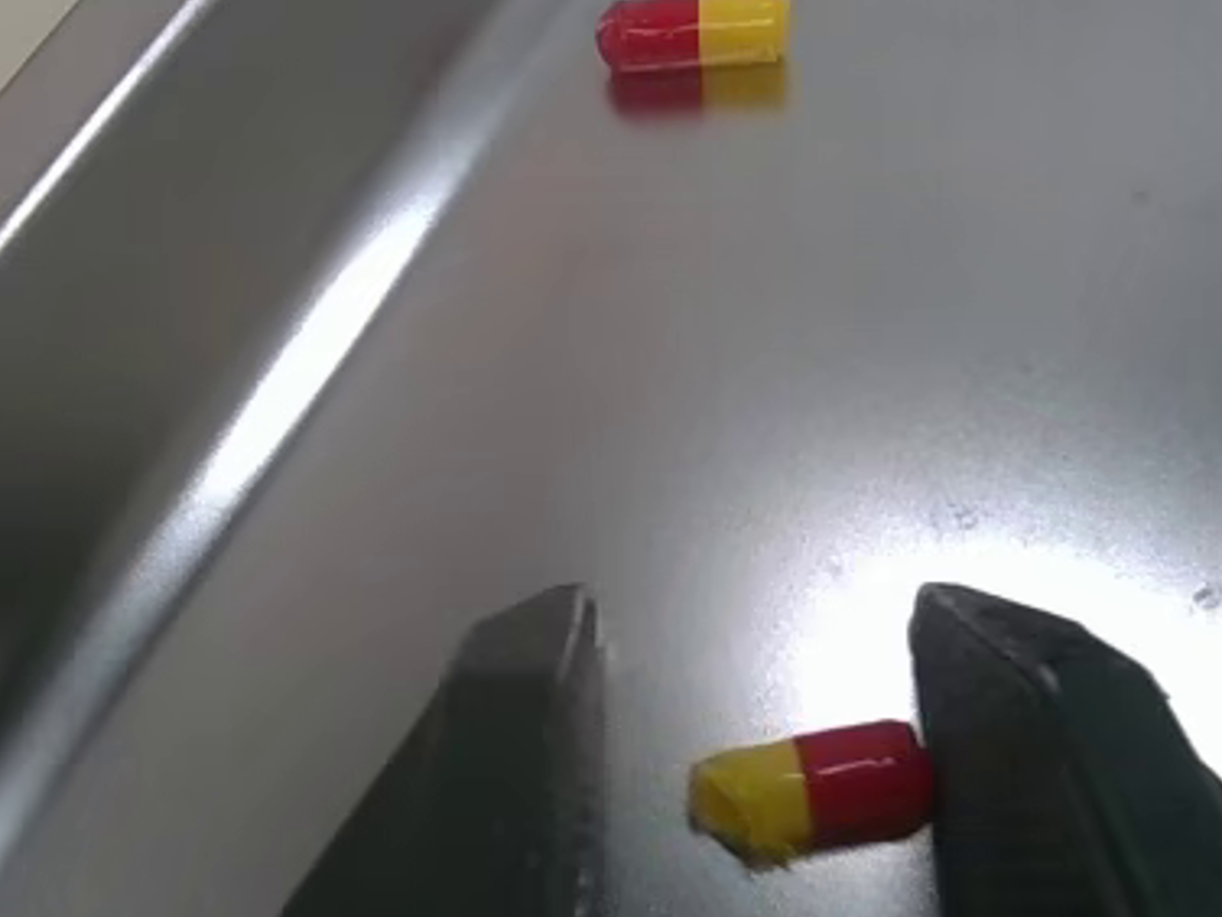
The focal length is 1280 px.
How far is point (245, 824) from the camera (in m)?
0.103
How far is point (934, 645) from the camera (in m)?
0.100
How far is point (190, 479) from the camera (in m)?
0.115
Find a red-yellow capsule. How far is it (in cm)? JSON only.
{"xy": [788, 798], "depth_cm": 9.7}
